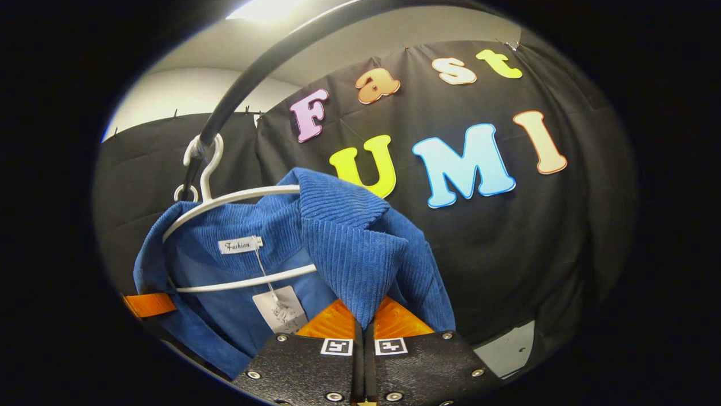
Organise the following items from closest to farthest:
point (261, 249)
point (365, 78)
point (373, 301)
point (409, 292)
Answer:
point (373, 301) < point (409, 292) < point (261, 249) < point (365, 78)

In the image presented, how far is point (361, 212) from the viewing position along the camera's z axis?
135 millimetres

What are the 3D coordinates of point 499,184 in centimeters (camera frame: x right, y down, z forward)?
(51.0, -8.1, 52.9)

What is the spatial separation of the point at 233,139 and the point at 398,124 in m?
1.101

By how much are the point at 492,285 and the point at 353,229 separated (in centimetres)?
74.5

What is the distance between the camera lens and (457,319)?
55.8 centimetres

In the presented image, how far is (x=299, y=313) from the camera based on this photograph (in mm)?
161

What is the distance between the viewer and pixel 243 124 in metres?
1.070

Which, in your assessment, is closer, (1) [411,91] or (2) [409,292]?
(2) [409,292]

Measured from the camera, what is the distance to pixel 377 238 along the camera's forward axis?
0.116m

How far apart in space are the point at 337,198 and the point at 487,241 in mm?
660

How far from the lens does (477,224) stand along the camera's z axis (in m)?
0.574

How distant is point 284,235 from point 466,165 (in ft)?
2.163

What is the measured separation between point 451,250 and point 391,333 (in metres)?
0.646

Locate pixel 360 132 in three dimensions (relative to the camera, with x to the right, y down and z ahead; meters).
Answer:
(-0.001, -0.384, 0.828)

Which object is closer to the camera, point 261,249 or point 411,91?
point 261,249

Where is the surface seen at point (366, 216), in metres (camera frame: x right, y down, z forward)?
(0.005, 0.011, 0.133)

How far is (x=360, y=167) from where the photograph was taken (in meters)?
0.841

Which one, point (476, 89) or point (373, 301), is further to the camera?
point (476, 89)

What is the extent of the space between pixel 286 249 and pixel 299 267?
24 millimetres

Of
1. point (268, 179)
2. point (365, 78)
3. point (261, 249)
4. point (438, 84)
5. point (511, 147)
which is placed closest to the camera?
point (261, 249)

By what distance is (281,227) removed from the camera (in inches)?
6.70

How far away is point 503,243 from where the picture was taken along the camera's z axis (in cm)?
51.7
